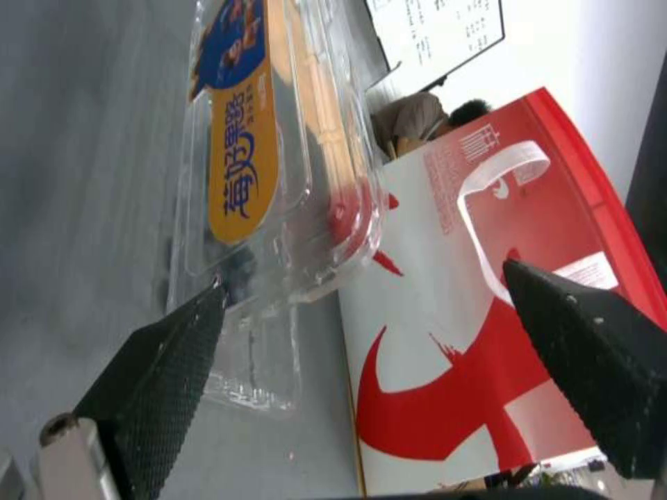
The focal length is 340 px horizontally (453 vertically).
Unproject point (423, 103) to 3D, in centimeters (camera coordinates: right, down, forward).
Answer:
(48.6, -59.6, 179.6)

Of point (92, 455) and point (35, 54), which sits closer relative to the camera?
point (92, 455)

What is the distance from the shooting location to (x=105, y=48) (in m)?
0.189

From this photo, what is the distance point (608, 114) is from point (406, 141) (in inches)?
102.92

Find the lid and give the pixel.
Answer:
(242, 160)

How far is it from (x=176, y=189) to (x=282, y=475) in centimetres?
15.5

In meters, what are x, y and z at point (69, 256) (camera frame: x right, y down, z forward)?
(-0.109, 0.001, 0.140)

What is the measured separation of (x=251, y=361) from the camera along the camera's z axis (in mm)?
229

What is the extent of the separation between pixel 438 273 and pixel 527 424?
13.1cm

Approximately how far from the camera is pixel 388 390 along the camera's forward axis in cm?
35.5

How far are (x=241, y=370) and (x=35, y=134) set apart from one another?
13.8 cm

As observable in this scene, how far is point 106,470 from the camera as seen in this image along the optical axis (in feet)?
0.209

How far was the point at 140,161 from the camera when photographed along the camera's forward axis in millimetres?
190

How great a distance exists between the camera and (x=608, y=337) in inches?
3.03

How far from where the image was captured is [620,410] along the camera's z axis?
0.074m

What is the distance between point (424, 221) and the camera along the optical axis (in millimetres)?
390

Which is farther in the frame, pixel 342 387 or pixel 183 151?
pixel 342 387
